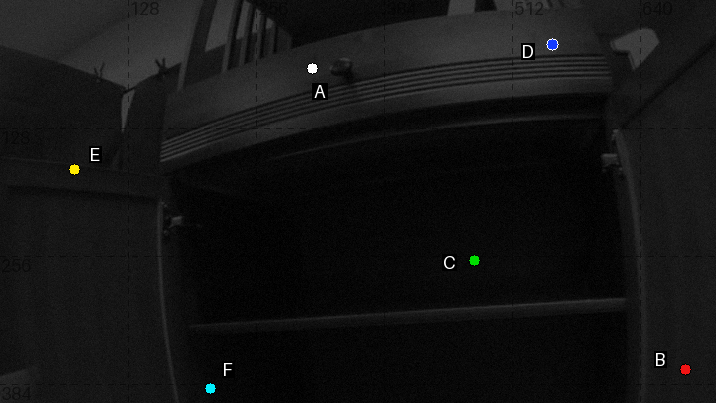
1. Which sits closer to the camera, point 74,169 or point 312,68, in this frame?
point 74,169
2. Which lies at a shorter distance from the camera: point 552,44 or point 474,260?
point 552,44
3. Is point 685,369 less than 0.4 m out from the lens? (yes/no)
yes
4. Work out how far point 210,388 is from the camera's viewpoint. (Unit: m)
0.570 m
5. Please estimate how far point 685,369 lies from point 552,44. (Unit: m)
0.401 m
